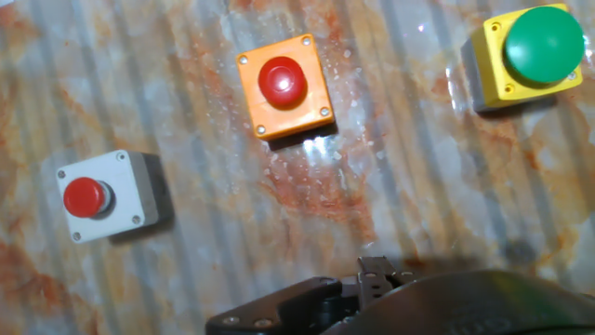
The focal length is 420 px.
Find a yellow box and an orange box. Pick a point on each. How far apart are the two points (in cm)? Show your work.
Yellow box: pixel (507, 92), depth: about 35.5 cm
Orange box: pixel (277, 122), depth: about 37.2 cm
Difference in the image plane: about 19.6 cm
Depth difference = 37.2 - 35.5 = 1.7 cm
Total distance = sqrt(difference in the image plane^2 + depth difference^2) = sqrt(19.6^2 + 1.7^2) = 19.7 cm
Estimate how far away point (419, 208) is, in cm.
42.3
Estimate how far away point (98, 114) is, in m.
0.455
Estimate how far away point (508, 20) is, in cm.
35.3
